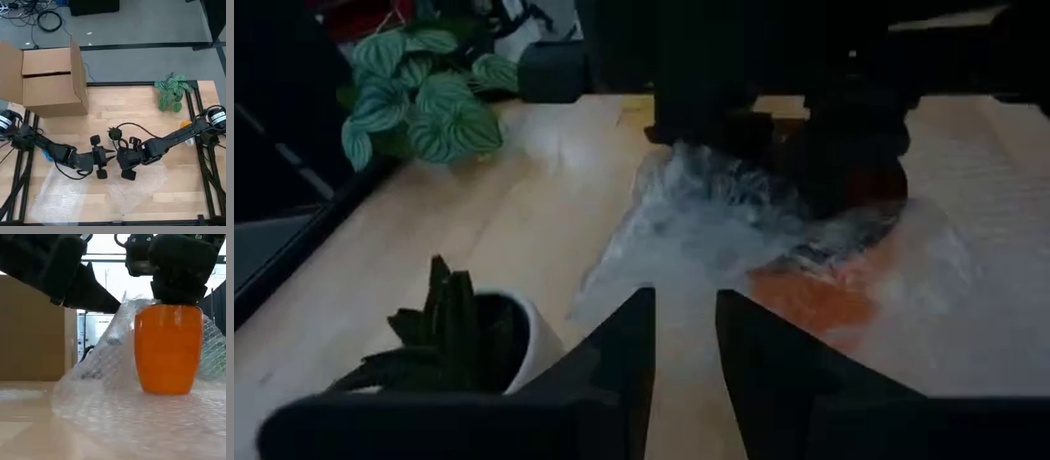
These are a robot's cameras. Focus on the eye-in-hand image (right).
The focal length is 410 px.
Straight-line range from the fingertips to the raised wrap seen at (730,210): 4.5 cm.
